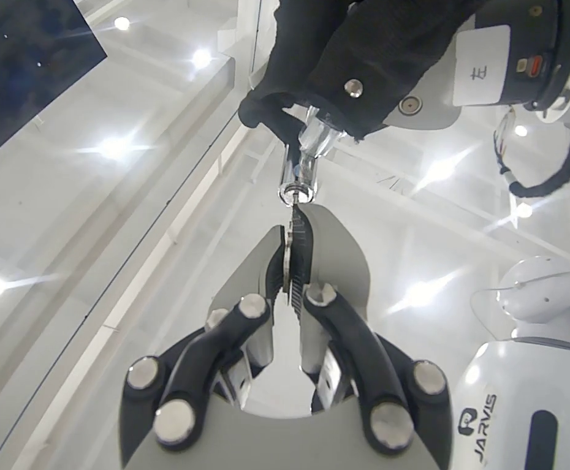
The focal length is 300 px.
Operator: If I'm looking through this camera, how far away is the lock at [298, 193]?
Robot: Depth: 0.14 metres.
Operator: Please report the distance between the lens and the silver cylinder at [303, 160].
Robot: It's 0.14 metres away.
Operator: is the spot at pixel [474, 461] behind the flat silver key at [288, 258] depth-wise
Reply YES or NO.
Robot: YES
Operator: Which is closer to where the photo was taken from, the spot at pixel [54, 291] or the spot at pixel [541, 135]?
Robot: The spot at pixel [54, 291] is nearer the lens.
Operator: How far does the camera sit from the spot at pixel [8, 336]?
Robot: It's 2.93 metres away.
